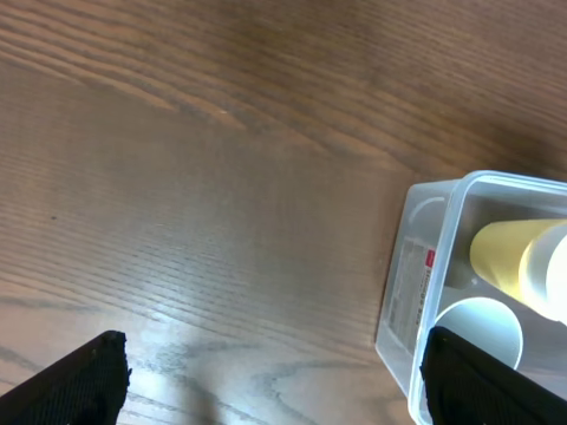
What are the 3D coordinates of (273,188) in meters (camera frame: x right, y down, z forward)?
(-0.009, -0.021, 0.334)

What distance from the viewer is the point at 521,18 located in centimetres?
35.2

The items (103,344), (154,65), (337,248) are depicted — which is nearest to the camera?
(103,344)

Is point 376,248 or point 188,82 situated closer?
point 188,82

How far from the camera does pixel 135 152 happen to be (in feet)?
1.032

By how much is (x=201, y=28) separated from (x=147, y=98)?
0.073 meters

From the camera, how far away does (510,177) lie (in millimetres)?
256

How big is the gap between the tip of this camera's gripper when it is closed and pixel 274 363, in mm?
275

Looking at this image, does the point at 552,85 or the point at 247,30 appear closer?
the point at 247,30

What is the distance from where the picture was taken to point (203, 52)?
0.315 metres

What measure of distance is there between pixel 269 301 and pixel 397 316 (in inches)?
4.28

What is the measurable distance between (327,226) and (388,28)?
17.9cm

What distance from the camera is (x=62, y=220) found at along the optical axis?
1.020ft

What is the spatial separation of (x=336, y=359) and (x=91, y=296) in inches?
8.89

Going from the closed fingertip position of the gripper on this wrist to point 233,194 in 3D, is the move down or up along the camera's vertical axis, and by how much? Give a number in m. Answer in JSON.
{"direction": "up", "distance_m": 0.050}

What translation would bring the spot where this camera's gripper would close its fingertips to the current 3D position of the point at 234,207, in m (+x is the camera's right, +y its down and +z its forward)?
(-0.038, -0.038, 0.236)

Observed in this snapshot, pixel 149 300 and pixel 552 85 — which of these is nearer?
pixel 149 300

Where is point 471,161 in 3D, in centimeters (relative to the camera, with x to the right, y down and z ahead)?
(17.3, -4.7, 35.9)

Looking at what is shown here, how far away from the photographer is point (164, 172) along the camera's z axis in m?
0.320

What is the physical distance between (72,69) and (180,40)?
0.090 metres

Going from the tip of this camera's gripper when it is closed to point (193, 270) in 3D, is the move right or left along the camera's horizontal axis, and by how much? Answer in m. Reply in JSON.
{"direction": "left", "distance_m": 0.074}

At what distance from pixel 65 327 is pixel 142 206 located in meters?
0.125

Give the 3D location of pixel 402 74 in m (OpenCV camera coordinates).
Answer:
(0.104, -0.121, 0.341)

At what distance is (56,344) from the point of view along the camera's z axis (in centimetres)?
32.0

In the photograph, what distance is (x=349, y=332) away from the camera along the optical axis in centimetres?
35.8

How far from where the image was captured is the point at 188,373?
13.35 inches

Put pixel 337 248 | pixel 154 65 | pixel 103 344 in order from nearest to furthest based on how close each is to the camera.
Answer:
1. pixel 103 344
2. pixel 154 65
3. pixel 337 248
